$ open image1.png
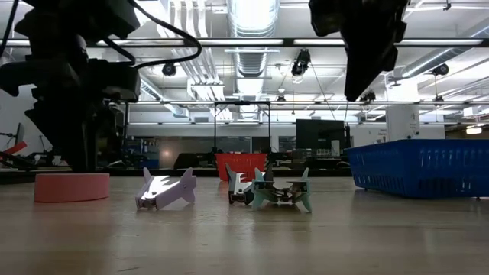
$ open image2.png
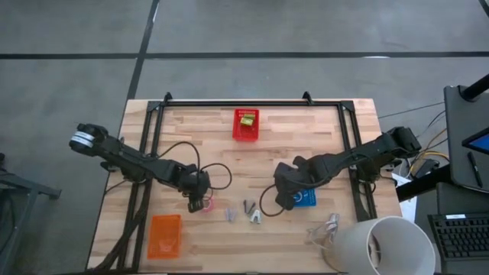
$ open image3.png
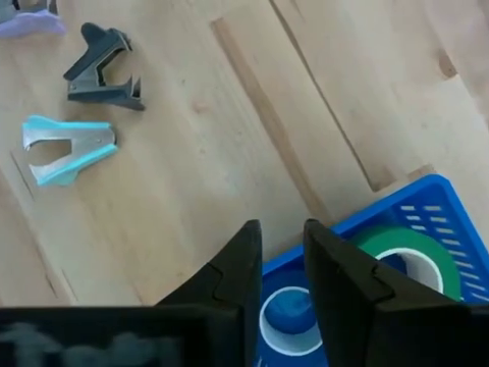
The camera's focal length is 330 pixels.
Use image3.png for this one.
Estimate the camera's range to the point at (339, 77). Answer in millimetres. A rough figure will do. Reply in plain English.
Roughly 221 mm from the viewpoint.
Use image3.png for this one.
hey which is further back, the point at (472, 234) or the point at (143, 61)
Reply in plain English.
That's the point at (143, 61).
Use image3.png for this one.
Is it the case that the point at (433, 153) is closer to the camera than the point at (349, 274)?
no
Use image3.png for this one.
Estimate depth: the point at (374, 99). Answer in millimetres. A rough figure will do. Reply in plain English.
Roughly 219 mm.
